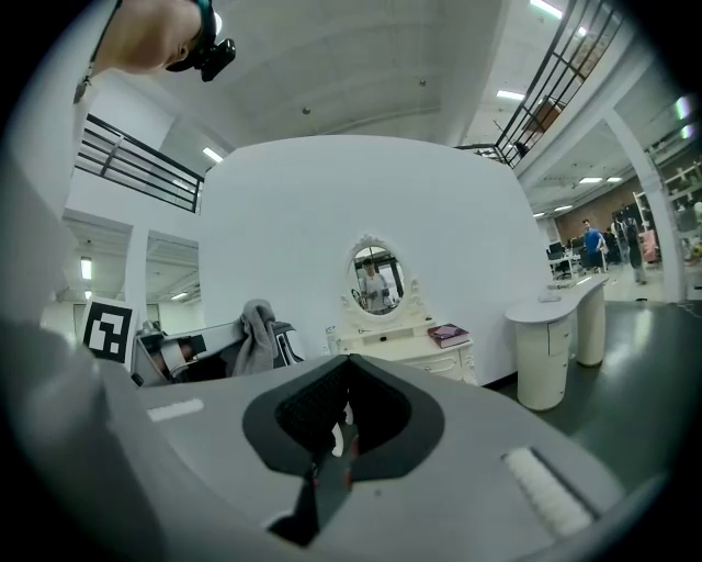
depth reading for the point at <263, 243> = 1.61 m
depth reading for the point at <310, 157> = 1.62 m
depth reading for the point at <265, 172> = 1.73 m
depth reading for the point at <377, 255> = 1.41 m
depth reading for the point at <482, 153> = 2.93 m
depth reading for the point at <328, 187> = 1.52 m
3D distance between the point at <377, 255> and the point at <328, 187> = 0.84 m
